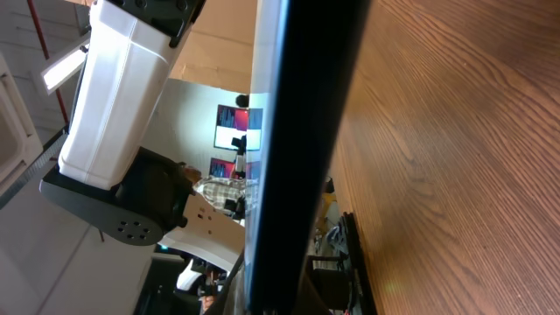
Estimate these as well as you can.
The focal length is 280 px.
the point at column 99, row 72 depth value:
215 mm
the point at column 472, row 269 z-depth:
284 mm
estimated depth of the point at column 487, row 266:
269 mm
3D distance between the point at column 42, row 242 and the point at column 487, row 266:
4073 mm
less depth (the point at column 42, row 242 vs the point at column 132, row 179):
the point at column 132, row 179
